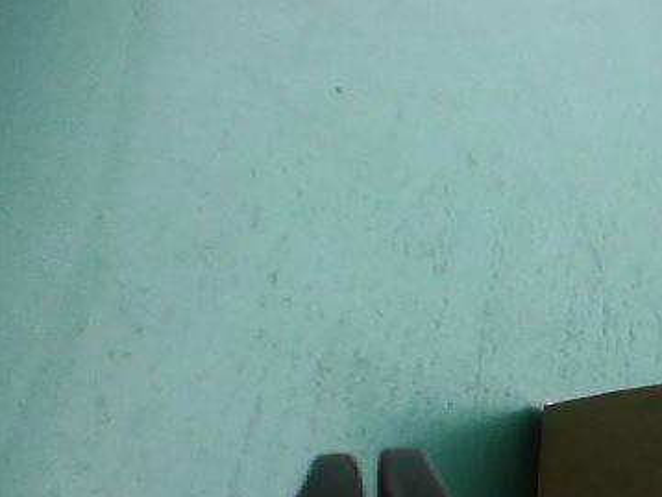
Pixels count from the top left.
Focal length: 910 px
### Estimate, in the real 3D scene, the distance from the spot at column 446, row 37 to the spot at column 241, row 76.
That's roughly 10.3 centimeters.

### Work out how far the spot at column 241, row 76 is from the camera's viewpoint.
It's about 33.5 centimeters away.

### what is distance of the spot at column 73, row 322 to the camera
That's 28.1 centimeters.

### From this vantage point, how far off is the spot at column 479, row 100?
39.2 centimeters.

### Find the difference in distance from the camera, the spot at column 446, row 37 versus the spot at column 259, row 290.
Looks like 7.7 centimeters.

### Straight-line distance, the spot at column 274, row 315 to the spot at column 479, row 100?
14.2 centimeters or so.

